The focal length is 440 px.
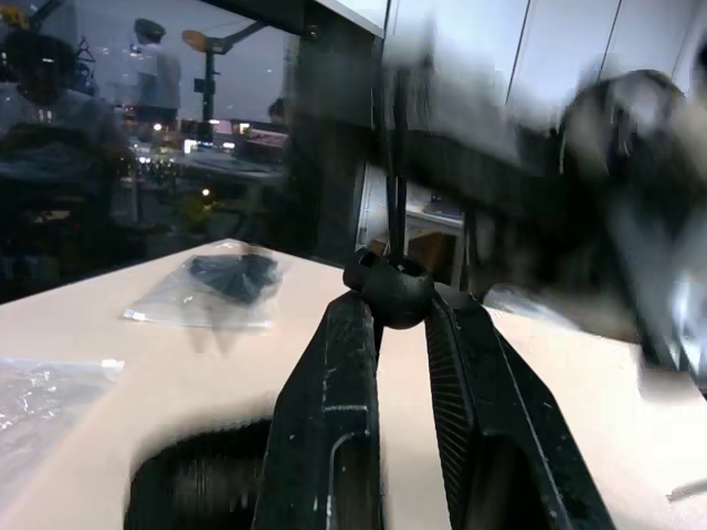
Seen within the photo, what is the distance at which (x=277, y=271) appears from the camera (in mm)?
711

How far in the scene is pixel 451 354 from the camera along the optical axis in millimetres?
72

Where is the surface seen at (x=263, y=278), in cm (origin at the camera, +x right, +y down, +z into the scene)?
(-13.2, 2.0, 62.4)

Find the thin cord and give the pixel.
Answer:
[396,166]

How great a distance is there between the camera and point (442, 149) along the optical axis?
0.101m

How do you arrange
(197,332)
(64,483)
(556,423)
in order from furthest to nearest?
(197,332) > (64,483) > (556,423)

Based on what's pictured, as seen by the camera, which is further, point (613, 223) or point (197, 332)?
point (197, 332)

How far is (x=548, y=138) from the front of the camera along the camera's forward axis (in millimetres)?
115

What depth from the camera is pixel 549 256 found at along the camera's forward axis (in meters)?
0.122

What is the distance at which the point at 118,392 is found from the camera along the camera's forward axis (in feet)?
1.241

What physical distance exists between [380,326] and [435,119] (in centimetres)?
4.8

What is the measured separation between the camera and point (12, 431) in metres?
0.318

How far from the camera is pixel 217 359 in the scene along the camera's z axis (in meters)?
0.453

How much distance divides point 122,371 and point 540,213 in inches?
16.24

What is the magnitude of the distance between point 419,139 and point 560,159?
0.042 meters

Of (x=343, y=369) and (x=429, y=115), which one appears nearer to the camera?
(x=343, y=369)

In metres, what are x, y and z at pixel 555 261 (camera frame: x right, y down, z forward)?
(0.055, -0.001, 0.122)
